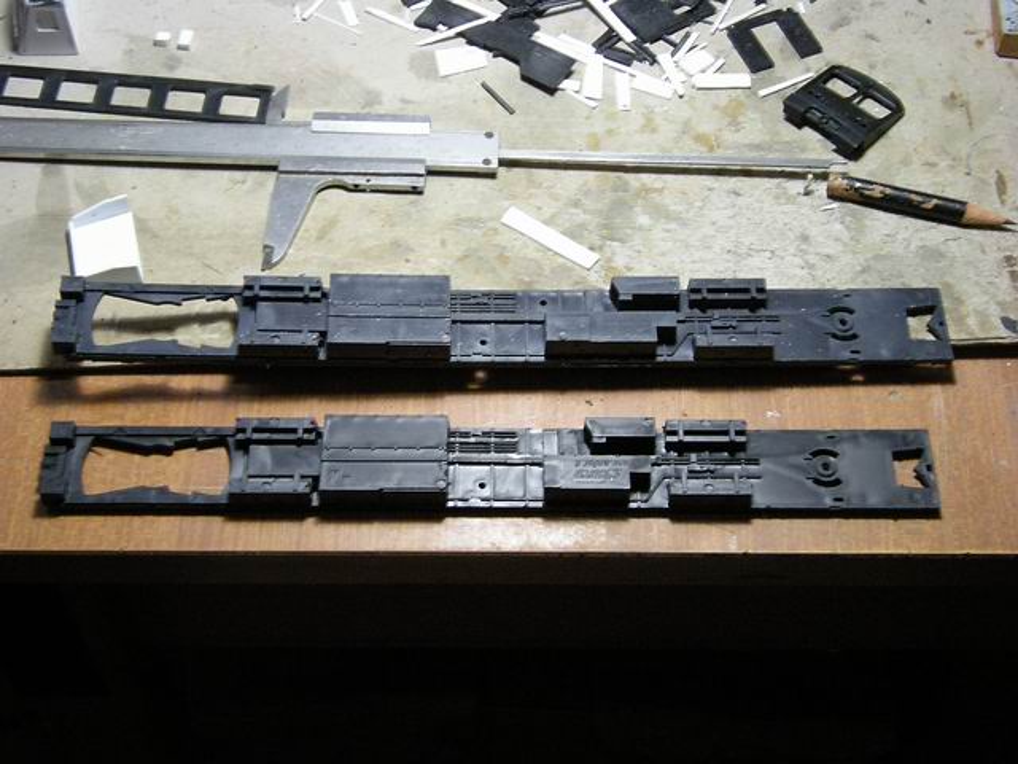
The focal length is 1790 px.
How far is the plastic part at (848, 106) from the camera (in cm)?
61.0
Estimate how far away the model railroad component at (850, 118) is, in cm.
61.0
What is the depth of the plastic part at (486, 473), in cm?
54.4
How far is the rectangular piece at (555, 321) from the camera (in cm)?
56.0
